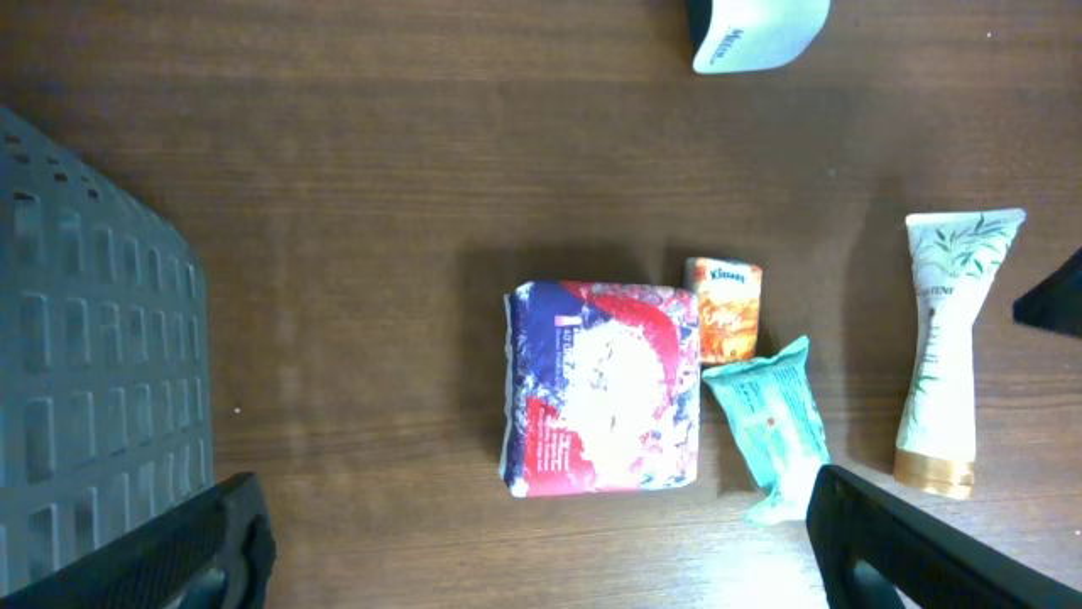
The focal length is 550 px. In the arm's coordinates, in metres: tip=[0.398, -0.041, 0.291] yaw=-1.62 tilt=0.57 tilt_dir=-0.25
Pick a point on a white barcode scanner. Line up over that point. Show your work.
White barcode scanner: pixel (753, 34)
Where the gripper would land: (488, 396)
Error right in the picture ~ 0.183 m
Error up in the picture ~ 0.259 m
Picture right, in the arm's axes = (cos(yaw), sin(yaw)) = (cos(-1.62), sin(-1.62)) = (-0.049, -0.999)
Picture up, in the arm's axes = (-sin(yaw), cos(yaw)) = (0.999, -0.049)
Move = error right * picture right + error up * picture up = 0.183 * (-0.049, -0.999) + 0.259 * (0.999, -0.049) = (0.250, -0.196) m
Target = tip + move = (0.398, -0.041) + (0.250, -0.196) = (0.648, -0.237) m
Length of the move = sqrt(0.250**2 + (-0.196)**2) = 0.318 m
Lined up before moving (within 0.02 m)? 0.318 >= 0.02, so no
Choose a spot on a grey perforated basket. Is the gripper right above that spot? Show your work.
Grey perforated basket: pixel (107, 450)
Where the gripper would land: (488, 396)
Error right in the picture ~ -0.167 m
Error up in the picture ~ -0.015 m
Picture right, in the arm's axes = (cos(yaw), sin(yaw)) = (cos(-1.62), sin(-1.62)) = (-0.049, -0.999)
Picture up, in the arm's axes = (-sin(yaw), cos(yaw)) = (0.999, -0.049)
Move = error right * picture right + error up * picture up = -0.167 * (-0.049, -0.999) + (-0.015) * (0.999, -0.049) = (-0.007, 0.168) m
Target = tip + move = (0.398, -0.041) + (-0.007, 0.168) = (0.391, 0.127) m
Length of the move = sqrt((-0.007)**2 + 0.168**2) = 0.168 m
Lined up (within 0.02 m)? 0.168 >= 0.02, so no
